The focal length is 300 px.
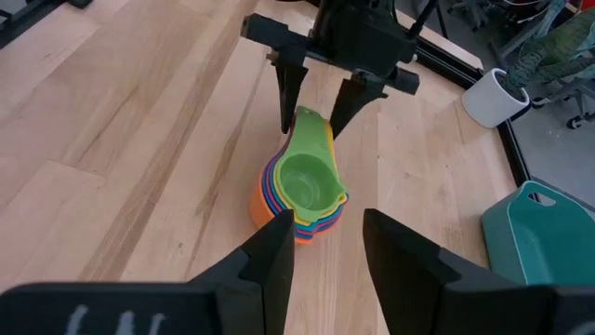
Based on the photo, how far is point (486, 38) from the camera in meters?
3.323

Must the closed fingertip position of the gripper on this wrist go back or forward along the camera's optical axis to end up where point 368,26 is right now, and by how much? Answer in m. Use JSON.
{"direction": "forward", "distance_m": 0.108}

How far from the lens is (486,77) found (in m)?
0.565

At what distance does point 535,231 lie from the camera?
17.68 inches

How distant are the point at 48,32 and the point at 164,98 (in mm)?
129

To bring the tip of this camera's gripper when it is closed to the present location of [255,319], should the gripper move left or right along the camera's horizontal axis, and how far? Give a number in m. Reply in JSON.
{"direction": "left", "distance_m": 0.018}

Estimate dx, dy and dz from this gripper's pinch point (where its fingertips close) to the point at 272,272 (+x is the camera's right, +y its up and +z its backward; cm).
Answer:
(-1.6, -0.4, 4.3)

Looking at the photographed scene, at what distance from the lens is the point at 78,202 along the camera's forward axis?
23.7 centimetres

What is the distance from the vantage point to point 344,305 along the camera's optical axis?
285mm

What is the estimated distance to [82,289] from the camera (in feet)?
0.115

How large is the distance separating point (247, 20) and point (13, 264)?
0.241 meters

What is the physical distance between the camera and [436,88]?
1.918 ft

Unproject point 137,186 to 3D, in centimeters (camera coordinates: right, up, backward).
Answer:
(-14.1, -1.5, -26.2)

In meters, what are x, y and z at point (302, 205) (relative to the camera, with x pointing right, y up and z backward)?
(0.004, -0.031, -0.258)

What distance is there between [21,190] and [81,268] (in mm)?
77

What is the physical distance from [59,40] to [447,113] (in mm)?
579

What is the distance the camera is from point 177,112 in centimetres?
31.8

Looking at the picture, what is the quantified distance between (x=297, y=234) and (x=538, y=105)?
3738mm

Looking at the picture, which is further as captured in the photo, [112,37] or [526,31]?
[526,31]

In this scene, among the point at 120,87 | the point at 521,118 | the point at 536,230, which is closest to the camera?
the point at 120,87

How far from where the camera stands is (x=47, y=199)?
0.230m

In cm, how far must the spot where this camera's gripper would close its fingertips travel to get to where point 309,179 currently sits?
16.9

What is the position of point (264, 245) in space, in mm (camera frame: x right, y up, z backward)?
(-8, -19, -75)

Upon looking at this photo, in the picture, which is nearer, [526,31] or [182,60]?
[182,60]

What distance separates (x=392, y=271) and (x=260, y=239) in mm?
36

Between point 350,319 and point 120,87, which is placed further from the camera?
point 120,87

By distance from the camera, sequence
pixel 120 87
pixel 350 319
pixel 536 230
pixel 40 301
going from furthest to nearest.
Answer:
pixel 536 230 → pixel 120 87 → pixel 350 319 → pixel 40 301
